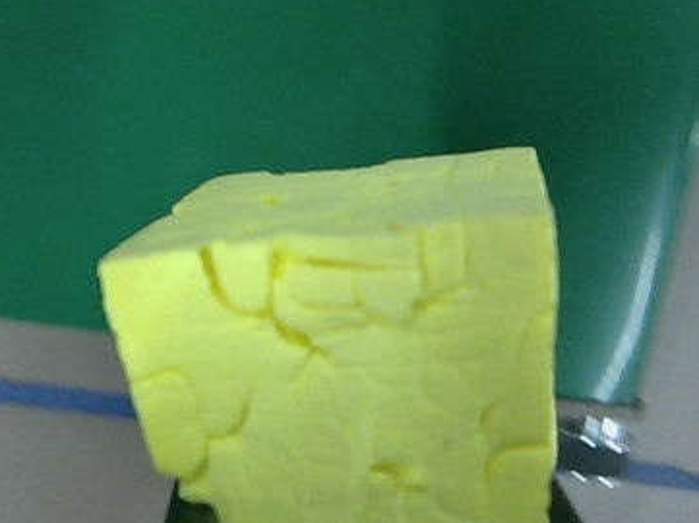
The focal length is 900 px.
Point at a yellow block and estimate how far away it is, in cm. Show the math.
Location: (345, 372)
Edge pixels: (144, 432), (554, 392)
Span in pixels = sqrt((554 - 144)^2 + (432 - 392)^2) = 412 px
True span: about 5.6 cm
Distance from the camera = focal length * true span / span in pixels = 900 * 5.6 / 412 = 12.2 cm
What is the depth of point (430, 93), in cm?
26.9
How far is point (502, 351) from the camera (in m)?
0.12
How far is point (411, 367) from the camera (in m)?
0.12
